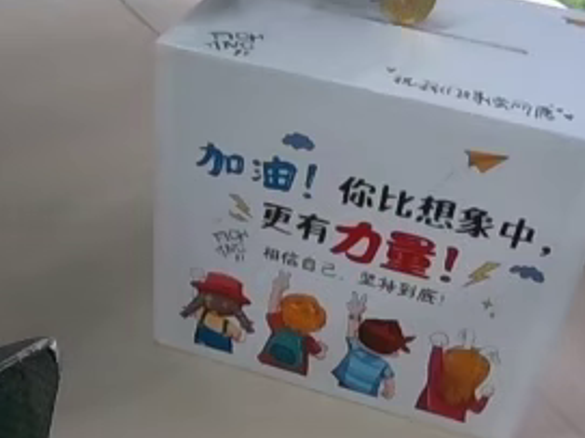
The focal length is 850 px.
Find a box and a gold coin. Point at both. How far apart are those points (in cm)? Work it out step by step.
Box: at (385, 193), depth: about 29.8 cm
Gold coin: at (404, 9), depth: about 32.8 cm
Gap in the image plane: about 7.6 cm
Depth gap = 32.8 - 29.8 = 3.0 cm
Straight-line distance = sqrt(gap in the image plane^2 + depth gap^2) = sqrt(7.6^2 + 3.0^2) = 8.2 cm
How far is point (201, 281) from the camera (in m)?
0.344
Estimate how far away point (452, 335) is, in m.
0.322
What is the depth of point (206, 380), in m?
0.365
